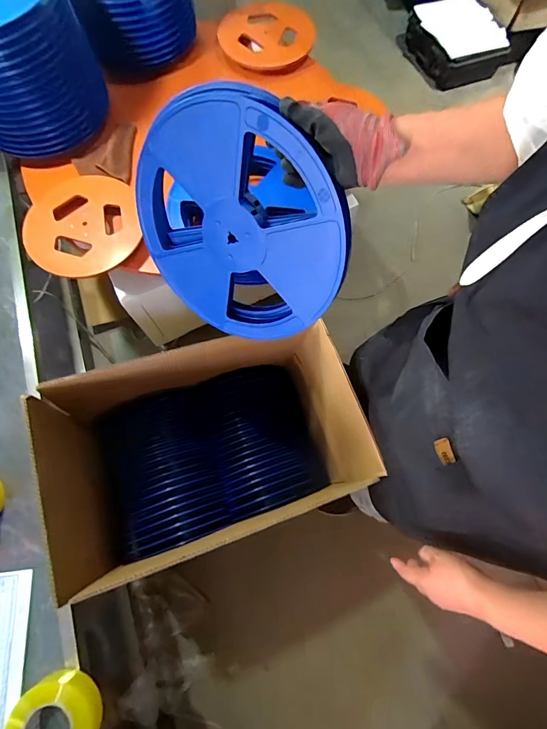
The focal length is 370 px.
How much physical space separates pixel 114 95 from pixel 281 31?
50.9 cm

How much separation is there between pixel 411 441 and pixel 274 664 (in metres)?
0.994

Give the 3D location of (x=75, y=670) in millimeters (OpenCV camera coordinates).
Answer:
(-364, 563, 682)

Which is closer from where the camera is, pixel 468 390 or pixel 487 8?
pixel 468 390

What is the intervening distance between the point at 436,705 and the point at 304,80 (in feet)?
5.916

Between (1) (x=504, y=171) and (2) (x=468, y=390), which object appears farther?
(1) (x=504, y=171)

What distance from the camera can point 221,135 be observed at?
45.7cm

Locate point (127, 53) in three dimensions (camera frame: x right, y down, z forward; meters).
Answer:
(-0.382, -0.813, 0.970)

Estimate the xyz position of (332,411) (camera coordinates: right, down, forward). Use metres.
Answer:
(0.134, 0.108, 0.841)

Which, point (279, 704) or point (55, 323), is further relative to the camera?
point (55, 323)

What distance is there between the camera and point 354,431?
2.546ft

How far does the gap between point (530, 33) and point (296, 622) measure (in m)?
2.560

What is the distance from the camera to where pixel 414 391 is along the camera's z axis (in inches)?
18.01

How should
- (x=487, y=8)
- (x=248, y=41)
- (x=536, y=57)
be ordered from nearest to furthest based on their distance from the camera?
(x=536, y=57), (x=248, y=41), (x=487, y=8)

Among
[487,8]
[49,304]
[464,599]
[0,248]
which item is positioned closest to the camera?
[464,599]

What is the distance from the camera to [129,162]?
0.951 metres

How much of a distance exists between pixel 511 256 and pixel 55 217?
37.32 inches

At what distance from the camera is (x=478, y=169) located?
367 millimetres

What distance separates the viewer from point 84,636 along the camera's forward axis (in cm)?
92.0

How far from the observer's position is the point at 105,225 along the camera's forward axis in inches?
34.68

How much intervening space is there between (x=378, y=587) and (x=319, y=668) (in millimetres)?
282

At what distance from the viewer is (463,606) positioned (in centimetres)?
42.2

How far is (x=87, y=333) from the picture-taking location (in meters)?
1.282
